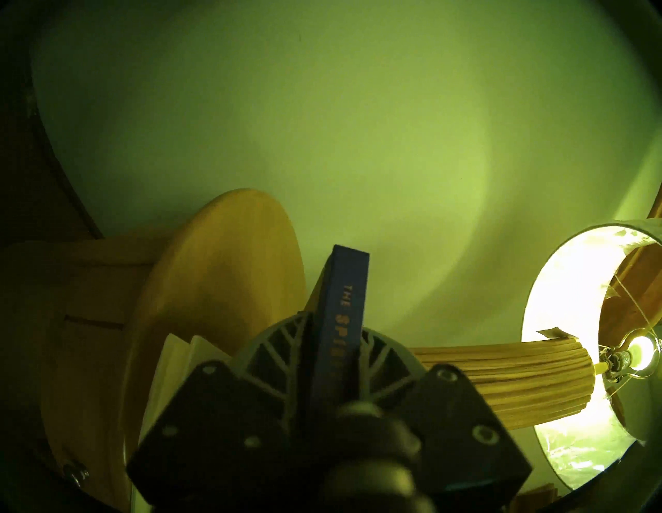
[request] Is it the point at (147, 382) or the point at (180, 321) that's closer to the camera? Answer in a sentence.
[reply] Of the point at (180, 321) and the point at (147, 382), the one nearer the lens is the point at (147, 382).
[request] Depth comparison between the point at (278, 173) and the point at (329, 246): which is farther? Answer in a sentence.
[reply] Of the point at (278, 173) and the point at (329, 246), the camera is farther from the point at (329, 246).
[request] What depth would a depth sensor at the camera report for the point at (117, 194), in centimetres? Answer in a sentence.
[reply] The depth of the point at (117, 194) is 54.9 cm.
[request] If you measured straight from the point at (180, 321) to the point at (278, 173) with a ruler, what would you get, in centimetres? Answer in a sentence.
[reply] The 3D distance between the point at (180, 321) and the point at (278, 173) comes to 41.3 cm.
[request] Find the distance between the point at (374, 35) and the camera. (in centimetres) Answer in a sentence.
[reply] The point at (374, 35) lies at roughly 32.9 cm from the camera.
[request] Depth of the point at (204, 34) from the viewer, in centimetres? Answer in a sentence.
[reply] The camera sees the point at (204, 34) at a depth of 33.0 cm.
